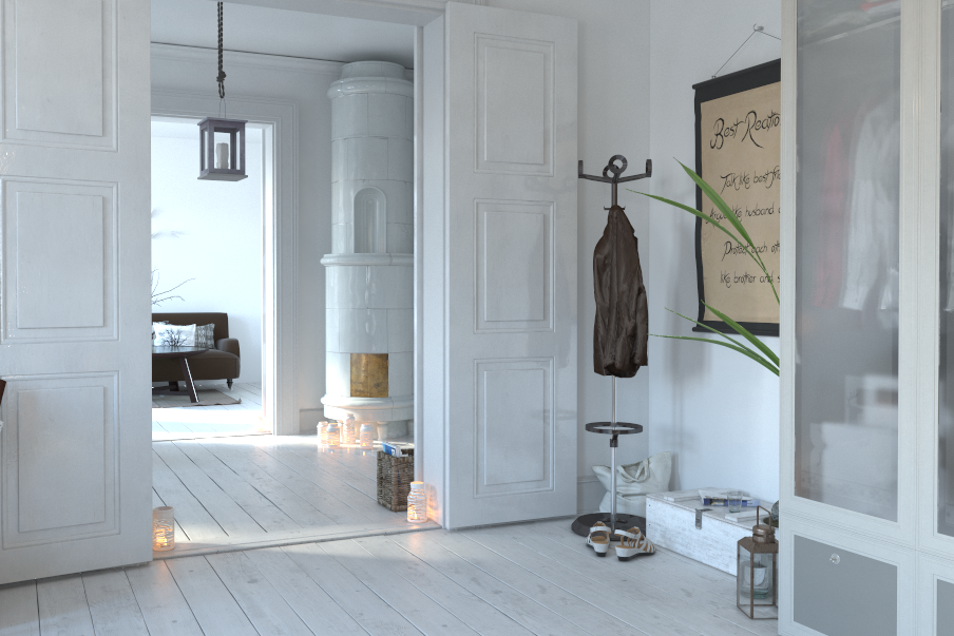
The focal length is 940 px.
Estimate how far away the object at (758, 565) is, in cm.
311.9
